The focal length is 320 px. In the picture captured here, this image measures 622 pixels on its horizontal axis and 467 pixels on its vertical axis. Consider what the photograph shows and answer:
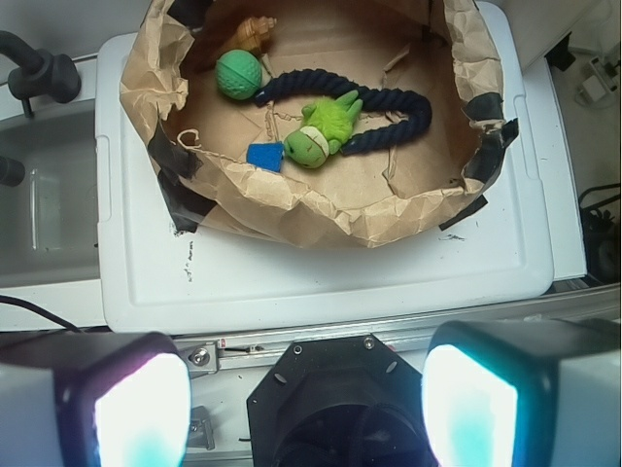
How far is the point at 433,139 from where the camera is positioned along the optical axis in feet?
0.919

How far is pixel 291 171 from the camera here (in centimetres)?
28.2

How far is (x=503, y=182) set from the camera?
29.9 cm

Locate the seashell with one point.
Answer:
[255,32]

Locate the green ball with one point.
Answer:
(239,74)

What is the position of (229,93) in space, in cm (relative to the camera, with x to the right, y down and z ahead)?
(-5.9, -12.9, 28.4)

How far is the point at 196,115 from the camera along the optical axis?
29.4 cm

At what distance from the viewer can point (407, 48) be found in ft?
0.934

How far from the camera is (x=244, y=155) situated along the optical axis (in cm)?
28.9

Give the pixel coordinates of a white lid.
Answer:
[321,283]

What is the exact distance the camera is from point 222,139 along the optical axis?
292 mm

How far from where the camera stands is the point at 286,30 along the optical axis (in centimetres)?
29.2
